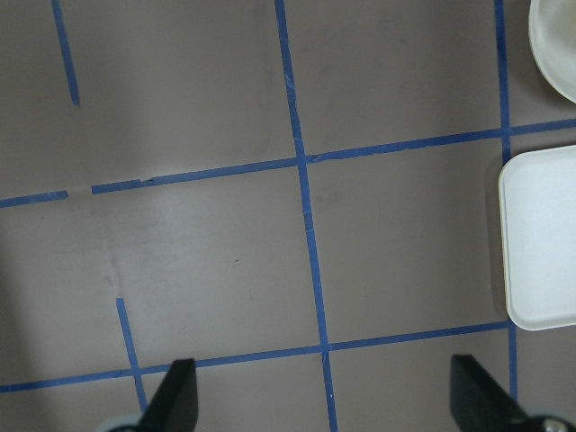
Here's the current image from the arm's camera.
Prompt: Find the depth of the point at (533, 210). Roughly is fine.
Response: 20 inches

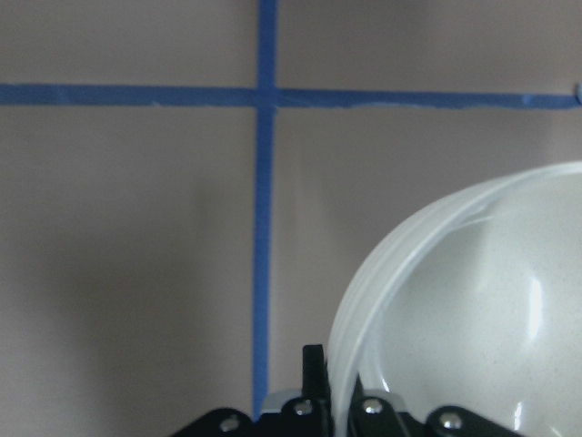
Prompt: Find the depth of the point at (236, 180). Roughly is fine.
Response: 9 inches

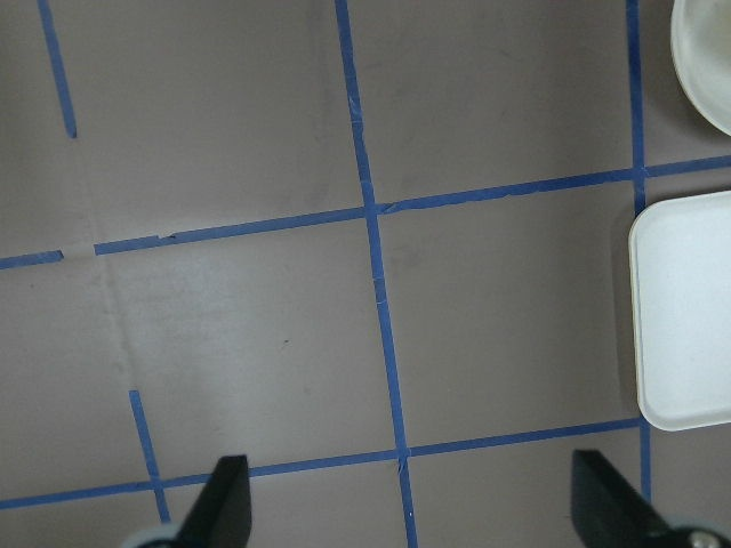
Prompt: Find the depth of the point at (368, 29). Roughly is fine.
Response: 17 inches

